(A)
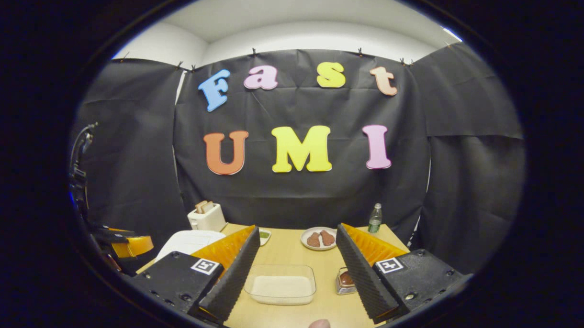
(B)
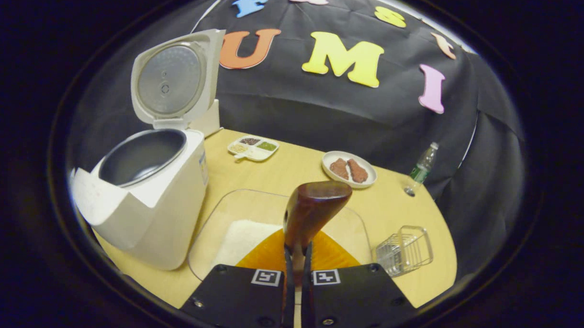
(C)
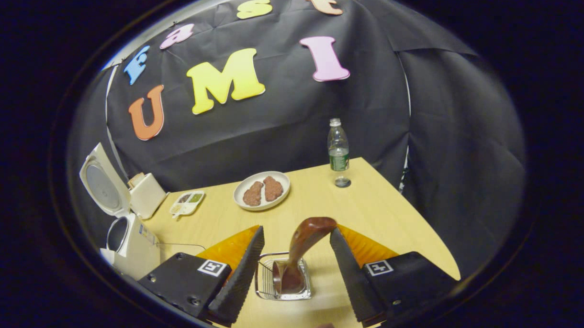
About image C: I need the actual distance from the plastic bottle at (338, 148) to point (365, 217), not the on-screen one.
Around 22.3 centimetres.
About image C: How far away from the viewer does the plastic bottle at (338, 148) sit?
Around 41.7 centimetres.
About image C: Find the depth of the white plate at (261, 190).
Around 53.6 centimetres.
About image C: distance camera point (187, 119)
Around 60.0 centimetres.
